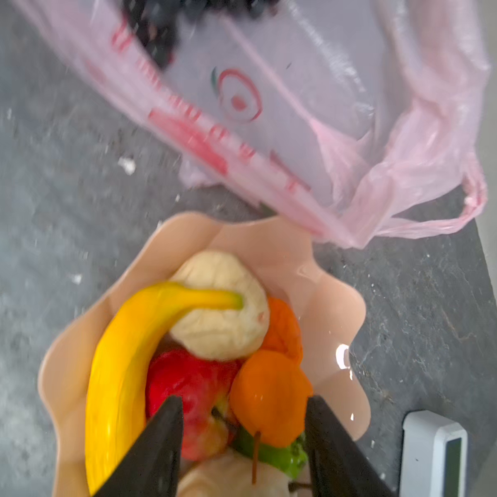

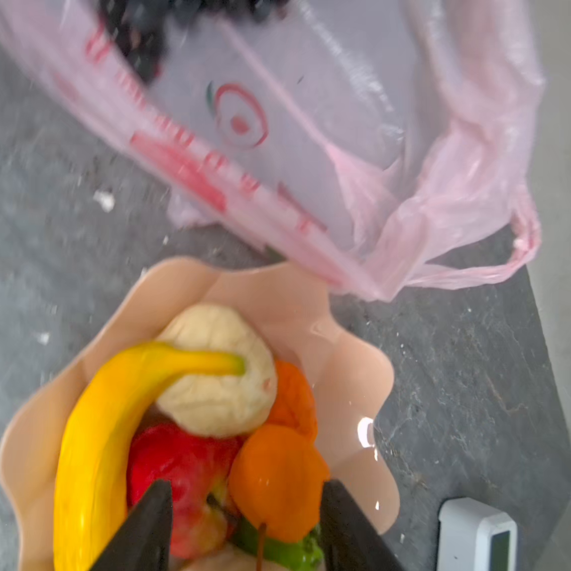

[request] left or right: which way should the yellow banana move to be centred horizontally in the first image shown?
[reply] right
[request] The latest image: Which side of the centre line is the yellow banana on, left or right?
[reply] left
